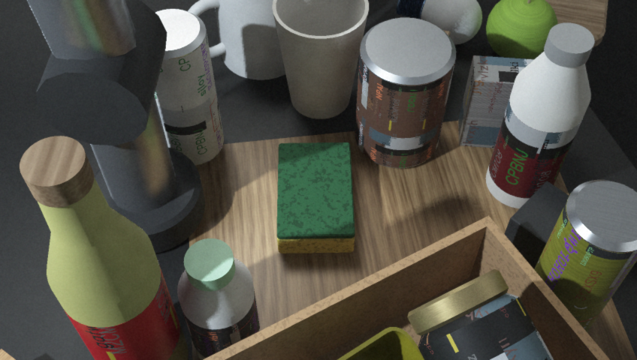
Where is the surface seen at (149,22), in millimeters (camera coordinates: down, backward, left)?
(-102, -470, 109)

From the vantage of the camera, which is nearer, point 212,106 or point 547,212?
point 547,212

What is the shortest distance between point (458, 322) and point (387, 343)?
3.92 inches

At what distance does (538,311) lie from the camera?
1.597ft

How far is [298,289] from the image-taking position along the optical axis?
0.56 meters

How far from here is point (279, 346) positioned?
1.553 feet

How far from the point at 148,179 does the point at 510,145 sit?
0.895 feet

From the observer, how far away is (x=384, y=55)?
0.55 metres

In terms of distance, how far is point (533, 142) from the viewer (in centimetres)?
53.7

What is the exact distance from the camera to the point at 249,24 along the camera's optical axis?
63.7 cm

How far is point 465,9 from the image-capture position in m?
0.68

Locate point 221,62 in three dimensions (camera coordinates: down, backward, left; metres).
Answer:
(-0.114, -0.706, 0.094)

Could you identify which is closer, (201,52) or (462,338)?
(462,338)

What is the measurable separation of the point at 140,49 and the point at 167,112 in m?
0.12

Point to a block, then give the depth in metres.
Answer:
(535,222), 0.543 metres

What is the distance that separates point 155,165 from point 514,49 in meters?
0.35

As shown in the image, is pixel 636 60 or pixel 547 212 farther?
pixel 636 60

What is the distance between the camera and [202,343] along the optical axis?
0.49m
